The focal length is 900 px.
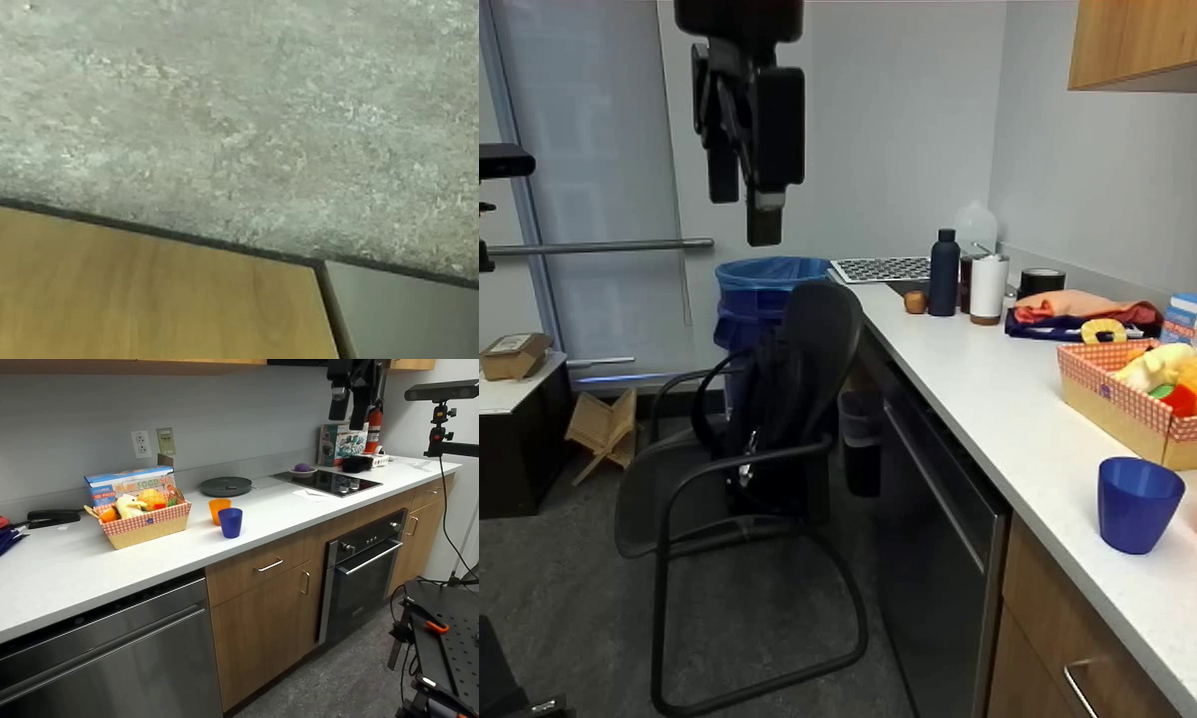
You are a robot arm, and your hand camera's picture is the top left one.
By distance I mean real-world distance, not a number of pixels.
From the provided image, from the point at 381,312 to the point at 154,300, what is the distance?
10.52 inches

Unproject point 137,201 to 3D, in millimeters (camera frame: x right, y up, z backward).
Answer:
(-144, -35, -1397)

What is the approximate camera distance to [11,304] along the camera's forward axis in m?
0.965

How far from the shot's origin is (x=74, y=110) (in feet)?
4.492

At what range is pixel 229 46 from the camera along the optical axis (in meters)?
1.347

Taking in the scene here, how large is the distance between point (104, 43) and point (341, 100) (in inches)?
13.19

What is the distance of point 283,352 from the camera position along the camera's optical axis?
0.969 meters

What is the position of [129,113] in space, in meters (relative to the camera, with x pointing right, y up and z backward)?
(-0.149, 0.091, -1.370)

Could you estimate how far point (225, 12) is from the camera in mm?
1338

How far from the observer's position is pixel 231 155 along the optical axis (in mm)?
1380

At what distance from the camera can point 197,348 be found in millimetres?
943

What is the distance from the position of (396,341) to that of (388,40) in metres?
0.515

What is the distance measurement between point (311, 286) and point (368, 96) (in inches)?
12.63

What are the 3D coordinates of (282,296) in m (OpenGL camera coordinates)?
(0.053, -0.147, -1.140)

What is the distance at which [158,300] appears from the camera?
1053 mm

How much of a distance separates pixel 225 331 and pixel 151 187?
435mm

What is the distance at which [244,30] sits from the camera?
1.342 m
